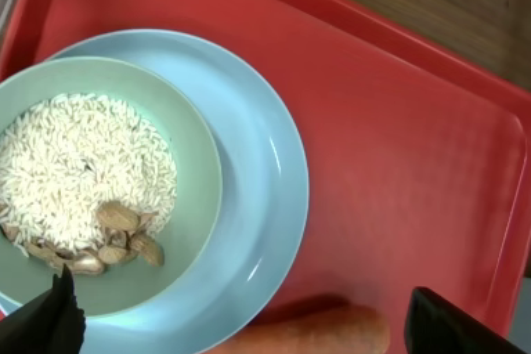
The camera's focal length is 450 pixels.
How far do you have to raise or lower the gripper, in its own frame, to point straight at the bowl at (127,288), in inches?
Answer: down: 3.3 in
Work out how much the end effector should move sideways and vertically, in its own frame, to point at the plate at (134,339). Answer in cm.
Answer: left: 6.2 cm, then down: 13.7 cm
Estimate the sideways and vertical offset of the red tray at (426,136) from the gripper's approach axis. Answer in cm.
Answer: right: 13.7 cm, then down: 6.5 cm
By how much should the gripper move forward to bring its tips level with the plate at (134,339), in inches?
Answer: 4.4 in
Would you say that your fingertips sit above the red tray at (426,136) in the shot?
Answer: no
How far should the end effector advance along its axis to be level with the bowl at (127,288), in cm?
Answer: 9.7 cm
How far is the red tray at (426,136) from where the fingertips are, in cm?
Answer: 28.1 cm
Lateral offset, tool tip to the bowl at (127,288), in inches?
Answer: left: 2.2 in
